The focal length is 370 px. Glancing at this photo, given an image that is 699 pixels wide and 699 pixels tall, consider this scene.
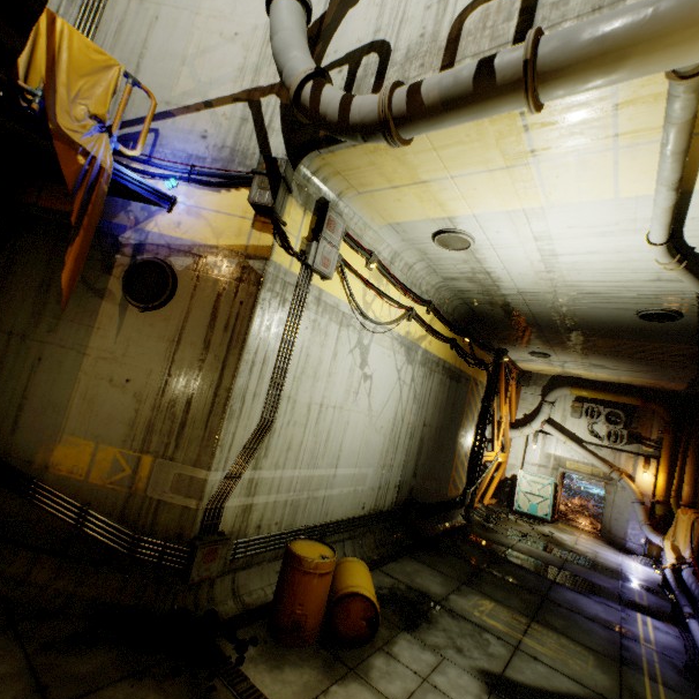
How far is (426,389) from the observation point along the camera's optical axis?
10.7m

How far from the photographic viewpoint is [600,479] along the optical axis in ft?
56.1

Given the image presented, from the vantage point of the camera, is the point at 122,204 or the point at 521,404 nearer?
the point at 122,204

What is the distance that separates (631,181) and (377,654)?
7.48 meters

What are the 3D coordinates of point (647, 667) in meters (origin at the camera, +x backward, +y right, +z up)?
(-6.71, 5.58, -5.94)

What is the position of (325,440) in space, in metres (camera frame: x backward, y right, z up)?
(-7.36, -0.47, -1.82)

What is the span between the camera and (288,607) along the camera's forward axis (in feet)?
17.1

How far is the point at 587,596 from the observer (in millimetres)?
9396

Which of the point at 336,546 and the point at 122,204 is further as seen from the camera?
the point at 336,546

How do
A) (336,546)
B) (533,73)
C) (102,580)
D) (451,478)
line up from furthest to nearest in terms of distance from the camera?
(451,478), (336,546), (102,580), (533,73)

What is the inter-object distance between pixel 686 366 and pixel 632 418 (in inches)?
213

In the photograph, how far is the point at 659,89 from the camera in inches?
140

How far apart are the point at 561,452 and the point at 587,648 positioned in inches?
490

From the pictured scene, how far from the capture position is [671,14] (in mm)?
2603

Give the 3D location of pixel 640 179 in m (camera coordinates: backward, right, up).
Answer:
(-4.71, 3.75, 2.19)

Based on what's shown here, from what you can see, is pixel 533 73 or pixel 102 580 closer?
pixel 533 73

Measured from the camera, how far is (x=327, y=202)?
6481 millimetres

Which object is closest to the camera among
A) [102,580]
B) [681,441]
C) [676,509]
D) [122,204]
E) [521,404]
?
[102,580]

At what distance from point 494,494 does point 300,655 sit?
1649 centimetres

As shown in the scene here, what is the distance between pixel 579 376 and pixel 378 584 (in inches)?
602

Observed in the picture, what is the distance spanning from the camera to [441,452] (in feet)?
39.6

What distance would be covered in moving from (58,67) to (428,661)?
9.66m

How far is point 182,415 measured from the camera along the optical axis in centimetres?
551
